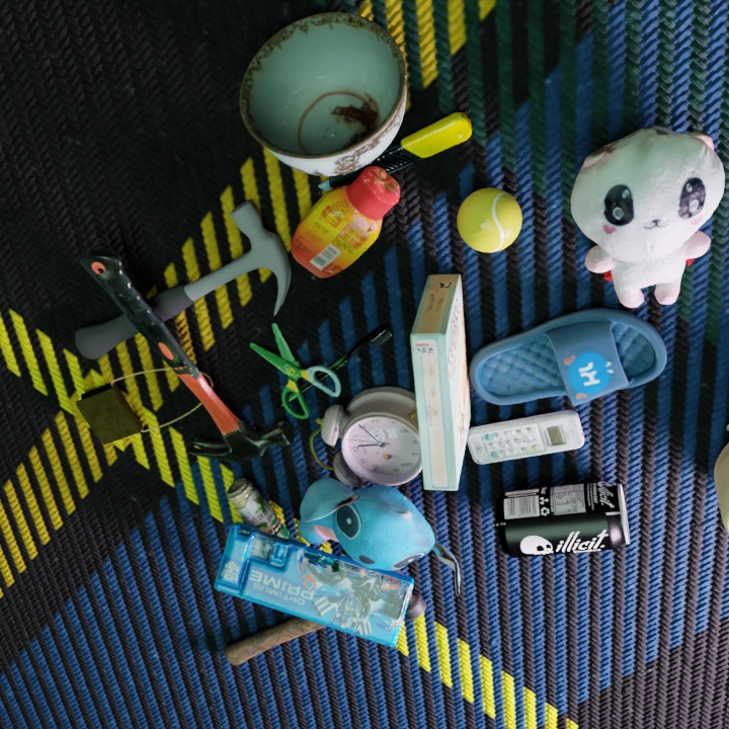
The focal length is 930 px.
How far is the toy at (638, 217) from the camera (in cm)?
89.3
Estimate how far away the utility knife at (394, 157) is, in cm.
95.9
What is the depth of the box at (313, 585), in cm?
122.6
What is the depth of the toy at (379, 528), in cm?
114.0
